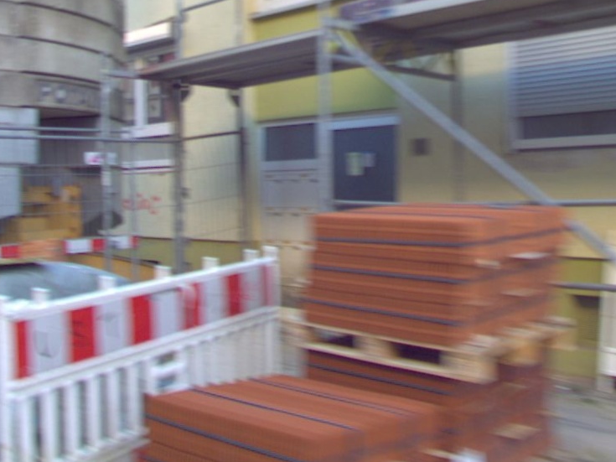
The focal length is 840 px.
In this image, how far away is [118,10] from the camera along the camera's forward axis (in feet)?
26.2

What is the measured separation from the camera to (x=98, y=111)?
7.59 m

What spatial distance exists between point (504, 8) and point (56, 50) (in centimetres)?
387

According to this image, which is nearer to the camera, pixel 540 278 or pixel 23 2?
pixel 540 278

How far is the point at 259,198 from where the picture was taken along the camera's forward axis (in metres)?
8.59

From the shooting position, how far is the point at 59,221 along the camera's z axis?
7.97 m

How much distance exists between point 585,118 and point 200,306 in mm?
3965

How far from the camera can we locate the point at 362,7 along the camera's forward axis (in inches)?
245

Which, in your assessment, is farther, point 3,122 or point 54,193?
point 54,193

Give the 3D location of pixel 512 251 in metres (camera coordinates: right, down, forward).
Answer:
(0.89, 0.09, 3.63)

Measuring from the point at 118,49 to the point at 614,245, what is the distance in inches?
217

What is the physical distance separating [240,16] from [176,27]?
1032mm

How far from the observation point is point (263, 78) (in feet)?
25.7

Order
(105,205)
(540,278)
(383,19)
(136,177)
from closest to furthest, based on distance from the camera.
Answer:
(540,278)
(383,19)
(136,177)
(105,205)

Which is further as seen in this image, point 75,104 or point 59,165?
point 59,165

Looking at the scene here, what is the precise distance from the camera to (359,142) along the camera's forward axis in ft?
25.6

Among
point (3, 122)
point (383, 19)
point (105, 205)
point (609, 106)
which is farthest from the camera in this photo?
point (105, 205)

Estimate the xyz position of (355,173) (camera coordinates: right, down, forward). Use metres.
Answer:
(0.45, -0.52, 7.83)

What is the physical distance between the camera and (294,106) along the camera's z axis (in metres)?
8.32

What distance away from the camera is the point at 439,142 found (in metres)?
6.94

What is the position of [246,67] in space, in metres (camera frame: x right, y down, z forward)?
(-0.53, -1.36, 7.08)

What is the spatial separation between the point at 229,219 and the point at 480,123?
3237 mm

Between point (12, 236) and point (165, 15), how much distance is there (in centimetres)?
365
